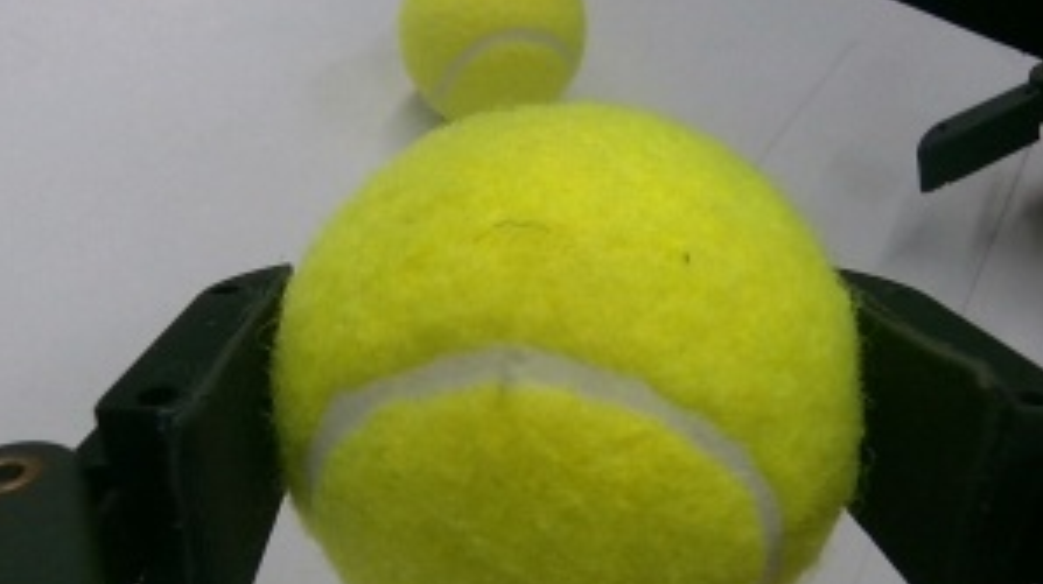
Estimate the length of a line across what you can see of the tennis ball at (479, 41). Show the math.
Physical span ≈ 6.1 cm
Edges: (404, 41), (582, 41)
Apparent span = 582 - 404 = 178 px
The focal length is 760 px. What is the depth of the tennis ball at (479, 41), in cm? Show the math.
Depth = focal length · physical span / apparent span = 760 · 6.1 / 178 = 26.0 cm
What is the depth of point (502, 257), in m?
0.071
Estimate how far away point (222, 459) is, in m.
0.081
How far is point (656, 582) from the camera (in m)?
0.074
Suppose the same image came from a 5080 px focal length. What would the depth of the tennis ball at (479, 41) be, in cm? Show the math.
Depth = focal length · physical span / apparent span = 5080 · 6.1 / 178 = 174.1 cm
